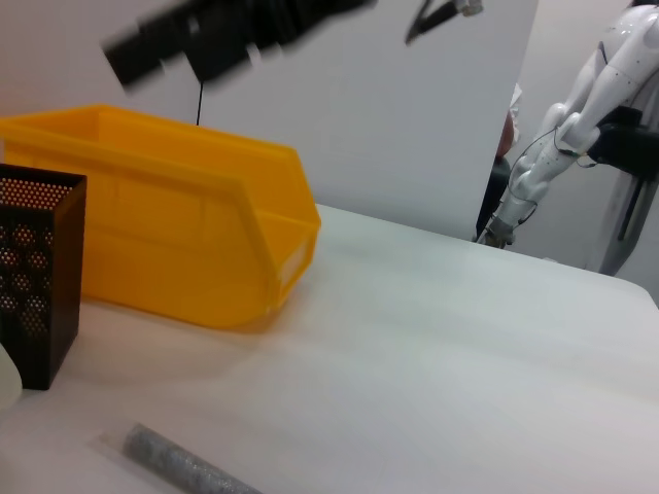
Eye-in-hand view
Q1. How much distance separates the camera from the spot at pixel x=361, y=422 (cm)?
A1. 38.8 cm or so.

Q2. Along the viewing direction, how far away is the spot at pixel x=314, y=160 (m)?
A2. 0.859 m or so.

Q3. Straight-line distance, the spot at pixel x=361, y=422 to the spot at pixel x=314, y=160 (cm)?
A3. Close to 52.5 cm.

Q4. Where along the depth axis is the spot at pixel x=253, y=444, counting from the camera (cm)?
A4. Estimated at 34.9 cm.

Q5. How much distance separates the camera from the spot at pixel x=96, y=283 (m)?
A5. Around 0.463 m.

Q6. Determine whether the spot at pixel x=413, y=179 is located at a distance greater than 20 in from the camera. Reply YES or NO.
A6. YES

